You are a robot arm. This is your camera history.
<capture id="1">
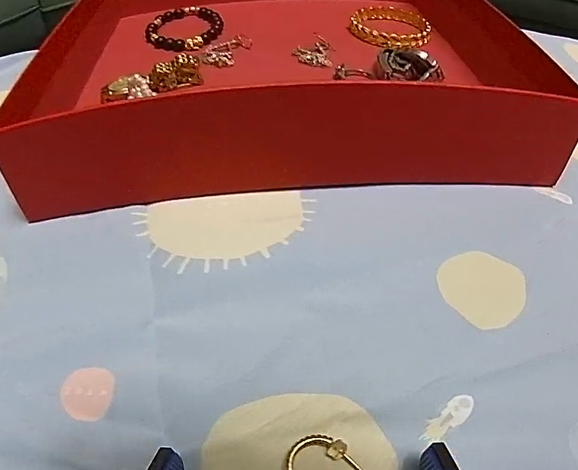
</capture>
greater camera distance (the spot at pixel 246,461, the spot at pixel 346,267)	the spot at pixel 346,267
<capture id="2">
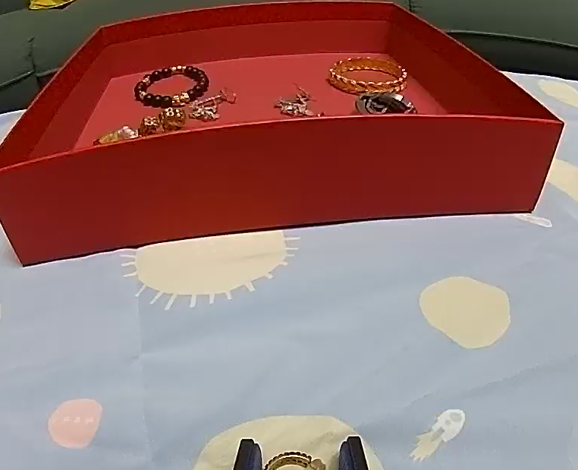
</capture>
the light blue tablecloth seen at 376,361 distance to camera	5.6 inches
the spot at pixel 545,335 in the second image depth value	5.8 inches
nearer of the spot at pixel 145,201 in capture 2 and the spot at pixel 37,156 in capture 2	the spot at pixel 145,201 in capture 2
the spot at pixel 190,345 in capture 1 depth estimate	5.6 inches
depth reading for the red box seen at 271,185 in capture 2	7.1 inches
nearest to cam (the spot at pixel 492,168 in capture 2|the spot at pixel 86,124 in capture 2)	the spot at pixel 492,168 in capture 2
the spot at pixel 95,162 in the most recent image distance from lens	6.4 inches
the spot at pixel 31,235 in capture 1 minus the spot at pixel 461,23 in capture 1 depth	-3.8 inches
